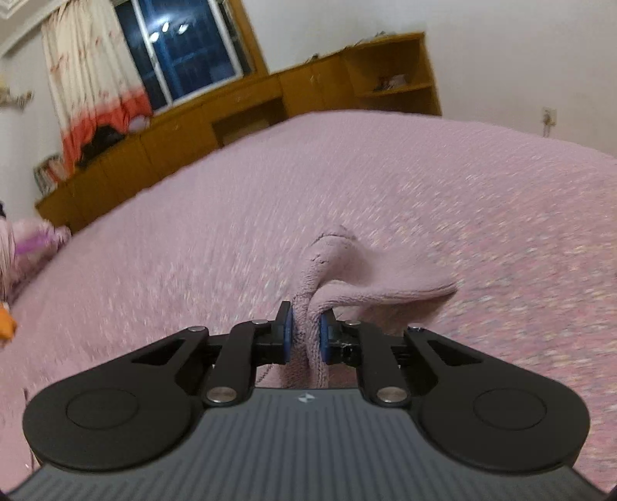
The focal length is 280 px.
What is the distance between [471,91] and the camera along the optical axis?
139.1 cm

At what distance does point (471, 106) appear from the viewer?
1.452m

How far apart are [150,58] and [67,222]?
5.527 feet

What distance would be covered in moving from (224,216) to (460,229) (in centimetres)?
33.4

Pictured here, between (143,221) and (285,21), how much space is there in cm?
265.6

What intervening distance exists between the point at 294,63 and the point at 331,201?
267.4 centimetres

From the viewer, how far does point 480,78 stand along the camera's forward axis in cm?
127.2

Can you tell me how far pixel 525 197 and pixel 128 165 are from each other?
234.9 centimetres

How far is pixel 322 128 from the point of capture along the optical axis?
0.771 meters

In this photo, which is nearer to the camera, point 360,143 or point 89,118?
point 360,143

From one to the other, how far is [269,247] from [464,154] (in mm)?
283

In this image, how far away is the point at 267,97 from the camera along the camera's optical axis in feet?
6.688

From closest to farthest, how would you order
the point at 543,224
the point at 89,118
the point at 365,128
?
the point at 543,224, the point at 365,128, the point at 89,118

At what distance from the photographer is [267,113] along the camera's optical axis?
2283mm

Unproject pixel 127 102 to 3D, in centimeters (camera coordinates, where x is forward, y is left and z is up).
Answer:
(195.8, 160.5, 122.8)

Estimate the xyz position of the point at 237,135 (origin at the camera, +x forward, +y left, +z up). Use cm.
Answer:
(226.7, 60.5, 89.7)

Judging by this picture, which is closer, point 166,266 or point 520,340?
point 520,340

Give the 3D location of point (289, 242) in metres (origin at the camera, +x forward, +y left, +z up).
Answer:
(0.289, 0.020, -0.002)

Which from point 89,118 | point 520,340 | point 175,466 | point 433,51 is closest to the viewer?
point 175,466

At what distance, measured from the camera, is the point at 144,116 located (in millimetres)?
2126

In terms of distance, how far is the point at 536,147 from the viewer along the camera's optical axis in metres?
0.296

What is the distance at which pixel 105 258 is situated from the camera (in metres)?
0.500

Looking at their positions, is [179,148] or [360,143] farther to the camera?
[179,148]
